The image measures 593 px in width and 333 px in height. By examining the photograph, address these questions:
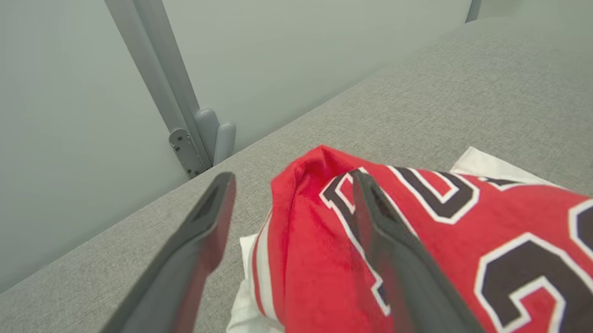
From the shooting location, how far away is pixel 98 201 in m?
0.48

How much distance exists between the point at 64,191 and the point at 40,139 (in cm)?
9.5

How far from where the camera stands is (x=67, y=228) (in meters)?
0.47

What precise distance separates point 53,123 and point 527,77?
0.61m

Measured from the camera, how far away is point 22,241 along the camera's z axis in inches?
17.24

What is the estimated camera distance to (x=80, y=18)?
0.35 metres

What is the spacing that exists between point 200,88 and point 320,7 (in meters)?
0.27

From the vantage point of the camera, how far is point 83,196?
465mm

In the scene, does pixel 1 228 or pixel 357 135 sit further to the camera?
pixel 1 228

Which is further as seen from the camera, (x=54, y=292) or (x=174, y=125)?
(x=174, y=125)

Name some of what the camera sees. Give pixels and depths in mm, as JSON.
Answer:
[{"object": "grey metal post", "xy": [161, 77], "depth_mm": 447}]

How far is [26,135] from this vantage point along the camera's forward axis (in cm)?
37.4

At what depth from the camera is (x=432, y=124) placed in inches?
12.05

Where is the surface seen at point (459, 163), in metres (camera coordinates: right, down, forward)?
(0.138, -0.002, 0.258)

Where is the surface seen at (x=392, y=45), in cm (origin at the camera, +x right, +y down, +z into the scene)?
(24.0, -30.2, 75.7)

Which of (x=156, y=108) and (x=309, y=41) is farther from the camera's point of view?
(x=309, y=41)

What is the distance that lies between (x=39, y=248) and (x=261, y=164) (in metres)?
0.44

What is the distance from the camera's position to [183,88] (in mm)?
484
